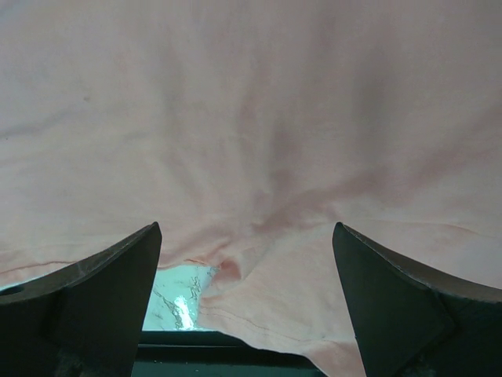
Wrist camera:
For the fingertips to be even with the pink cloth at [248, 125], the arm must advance 0.077 metres.
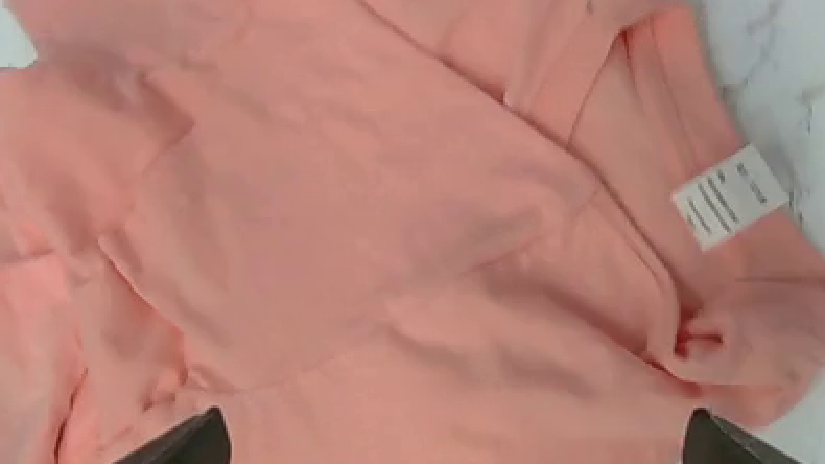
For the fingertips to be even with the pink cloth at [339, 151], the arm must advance 0.217 metres.
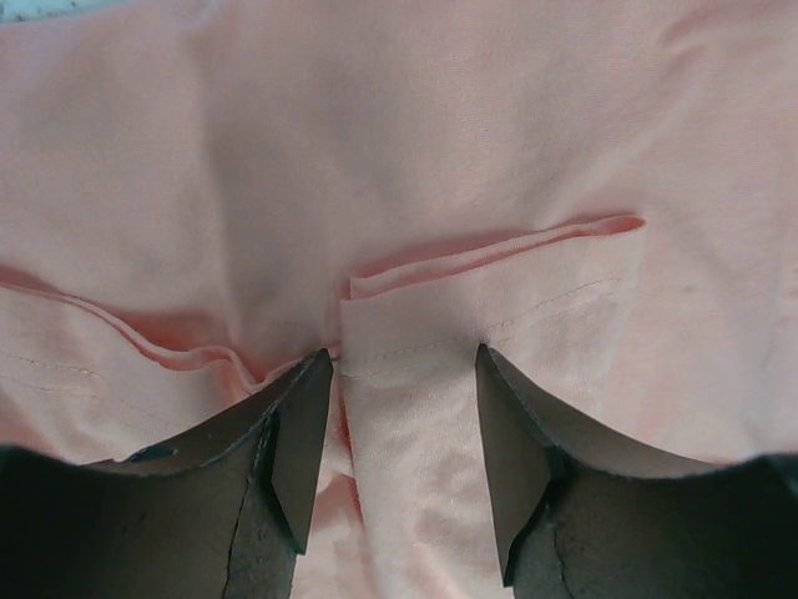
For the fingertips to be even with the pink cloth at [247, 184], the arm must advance 0.023 metres.
